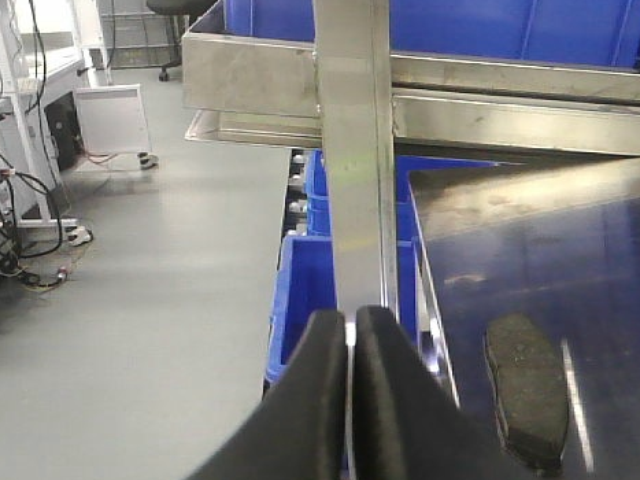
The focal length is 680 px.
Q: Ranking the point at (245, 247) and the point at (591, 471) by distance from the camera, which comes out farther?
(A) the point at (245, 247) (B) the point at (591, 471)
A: (A) the point at (245, 247)
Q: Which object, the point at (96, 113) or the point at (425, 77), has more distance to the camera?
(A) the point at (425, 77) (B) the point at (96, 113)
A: (B) the point at (96, 113)
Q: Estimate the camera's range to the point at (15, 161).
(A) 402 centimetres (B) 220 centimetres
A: (B) 220 centimetres
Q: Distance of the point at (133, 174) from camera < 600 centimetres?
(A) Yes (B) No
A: (A) Yes
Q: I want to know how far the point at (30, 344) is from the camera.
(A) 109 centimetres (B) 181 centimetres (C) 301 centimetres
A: (B) 181 centimetres
